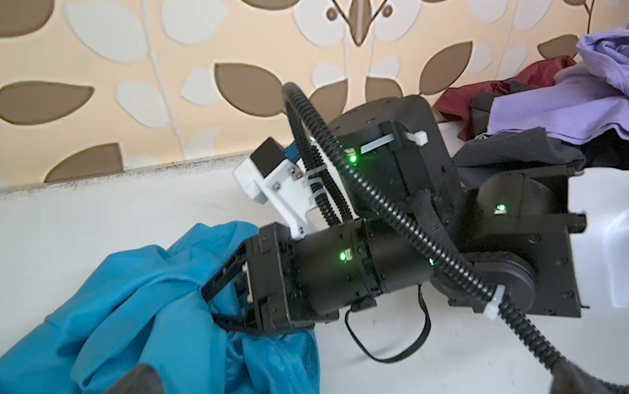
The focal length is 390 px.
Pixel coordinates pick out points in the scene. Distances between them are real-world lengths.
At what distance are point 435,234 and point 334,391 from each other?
0.175 meters

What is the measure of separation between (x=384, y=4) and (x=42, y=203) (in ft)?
1.674

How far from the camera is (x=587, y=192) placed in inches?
8.15

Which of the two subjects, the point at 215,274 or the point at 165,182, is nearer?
the point at 215,274

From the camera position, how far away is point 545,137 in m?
0.374

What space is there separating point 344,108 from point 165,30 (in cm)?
27.5

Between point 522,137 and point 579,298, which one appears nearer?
point 579,298

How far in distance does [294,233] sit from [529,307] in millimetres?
165

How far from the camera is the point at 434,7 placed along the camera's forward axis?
0.574 metres

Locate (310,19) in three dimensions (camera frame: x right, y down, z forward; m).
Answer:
(-0.003, -0.235, 0.540)

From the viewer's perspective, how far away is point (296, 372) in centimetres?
31.1

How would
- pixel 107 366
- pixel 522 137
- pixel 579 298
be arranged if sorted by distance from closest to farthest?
pixel 579 298
pixel 107 366
pixel 522 137

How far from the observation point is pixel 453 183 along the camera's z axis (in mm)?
249

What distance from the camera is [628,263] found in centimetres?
18.9

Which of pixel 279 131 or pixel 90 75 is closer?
pixel 90 75

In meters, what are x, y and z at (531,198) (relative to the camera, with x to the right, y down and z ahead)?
(0.134, 0.001, 0.228)

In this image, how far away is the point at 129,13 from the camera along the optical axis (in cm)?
48.5

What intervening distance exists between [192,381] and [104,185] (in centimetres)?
36.3

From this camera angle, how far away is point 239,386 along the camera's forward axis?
1.043ft

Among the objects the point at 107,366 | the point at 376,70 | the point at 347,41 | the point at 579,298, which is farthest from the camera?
the point at 376,70

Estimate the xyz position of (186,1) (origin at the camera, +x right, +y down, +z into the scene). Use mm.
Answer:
(-157, -229, 492)

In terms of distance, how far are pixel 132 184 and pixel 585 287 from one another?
0.519 meters

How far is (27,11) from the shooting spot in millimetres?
462
